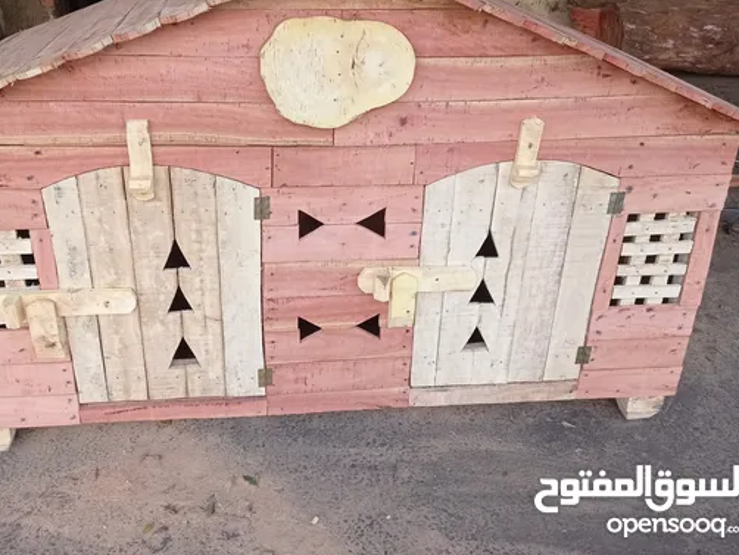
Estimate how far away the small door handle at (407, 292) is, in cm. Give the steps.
Edges: (356, 281), (479, 281)
Actual size ≈ 28.3 cm
Size in pixels = 479 - 356 = 123 px
Focal length ≈ 760 px
Distance from the camera = focal length * actual size / size in pixels = 760 * 28.3 / 123 = 174.9 cm
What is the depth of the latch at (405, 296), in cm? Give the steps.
Edges: (356, 282), (478, 282)
Actual size ≈ 28.1 cm
Size in pixels = 478 - 356 = 122 px
Distance from the camera = focal length * actual size / size in pixels = 760 * 28.1 / 122 = 175.0 cm
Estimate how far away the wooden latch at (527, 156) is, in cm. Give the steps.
Edges: (536, 117), (522, 187)
Actual size ≈ 15.2 cm
Size in pixels = sqrt((536 - 522)^2 + (187 - 117)^2) = 71 px
Distance from the camera = focal length * actual size / size in pixels = 760 * 15.2 / 71 = 162.7 cm
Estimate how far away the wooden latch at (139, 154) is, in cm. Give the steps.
Edges: (138, 119), (141, 200)
Actual size ≈ 16.6 cm
Size in pixels = sqrt((141 - 138)^2 + (200 - 119)^2) = 81 px
Distance from the camera = focal length * actual size / size in pixels = 760 * 16.6 / 81 = 155.8 cm
